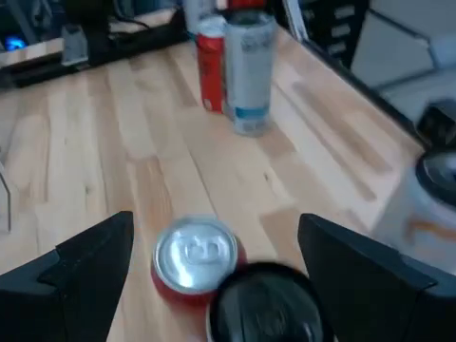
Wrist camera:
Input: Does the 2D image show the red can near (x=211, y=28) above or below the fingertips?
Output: above
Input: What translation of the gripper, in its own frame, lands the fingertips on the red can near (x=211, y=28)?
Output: 1.6 cm right, 9.6 cm up, 33.4 cm forward
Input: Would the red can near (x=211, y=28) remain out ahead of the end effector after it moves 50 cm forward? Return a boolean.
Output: false
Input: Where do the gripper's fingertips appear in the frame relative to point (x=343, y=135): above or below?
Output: below
